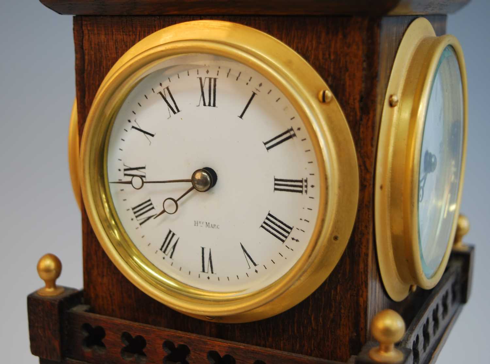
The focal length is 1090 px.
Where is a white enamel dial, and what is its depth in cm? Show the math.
Position in the image: (239, 159)
Endpoints: (165, 61), (263, 287)
Size in pixels = √((263 − 165)² + (287 − 61)²) = 246 px
Physical size ≈ 8.9 cm
Distance from the camera = focal length × physical size / size in pixels = 1090 × 8.9 / 246 = 39.4 cm
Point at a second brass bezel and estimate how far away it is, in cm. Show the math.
Position in the image: (408, 158)
Endpoints: (396, 300), (422, 17)
Size in pixels = √((422 − 396)² + (300 − 17)²) = 284 px
Physical size ≈ 10.0 cm
Distance from the camera = focal length × physical size / size in pixels = 1090 × 10.0 / 284 = 38.4 cm
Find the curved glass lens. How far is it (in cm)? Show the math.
Position in the image: (440, 163)
Endpoints: (430, 276), (449, 45)
Size in pixels = √((449 − 430)² + (276 − 45)²) = 232 px
Physical size ≈ 9.0 cm
Distance from the camera = focal length × physical size / size in pixels = 1090 × 9.0 / 232 = 42.3 cm
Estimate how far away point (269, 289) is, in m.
0.386
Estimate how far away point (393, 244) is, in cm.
39.4
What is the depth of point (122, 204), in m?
0.421
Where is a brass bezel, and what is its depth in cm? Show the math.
Position in the image: (315, 123)
Endpoints: (173, 25), (281, 309)
Size in pixels = √((281 − 173)² + (309 − 25)²) = 304 px
Physical size ≈ 10.7 cm
Distance from the camera = focal length × physical size / size in pixels = 1090 × 10.7 / 304 = 38.4 cm
